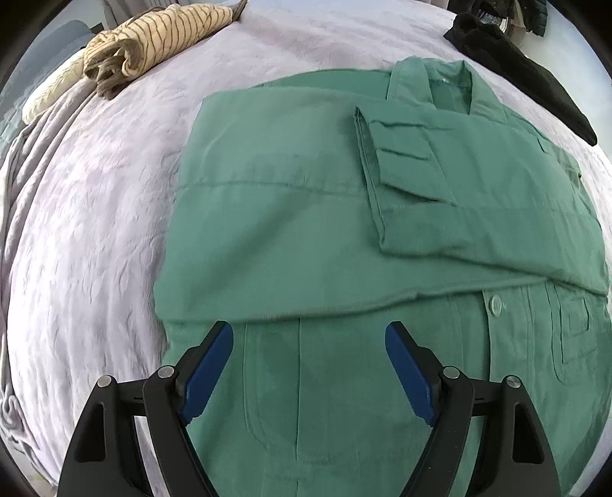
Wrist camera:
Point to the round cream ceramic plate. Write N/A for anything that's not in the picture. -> N/A
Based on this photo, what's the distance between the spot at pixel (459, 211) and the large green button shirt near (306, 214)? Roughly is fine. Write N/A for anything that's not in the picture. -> Around 11 centimetres.
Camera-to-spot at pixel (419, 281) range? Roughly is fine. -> Around 14 centimetres.
